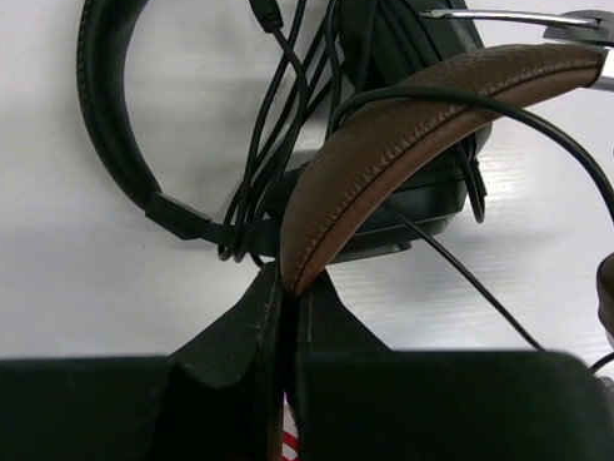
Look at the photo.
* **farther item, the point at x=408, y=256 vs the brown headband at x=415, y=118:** the point at x=408, y=256
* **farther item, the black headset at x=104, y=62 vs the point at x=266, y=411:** the black headset at x=104, y=62
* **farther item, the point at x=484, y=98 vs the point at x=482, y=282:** the point at x=482, y=282
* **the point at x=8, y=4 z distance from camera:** 22cm
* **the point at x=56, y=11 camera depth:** 23cm
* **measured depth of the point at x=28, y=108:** 23cm
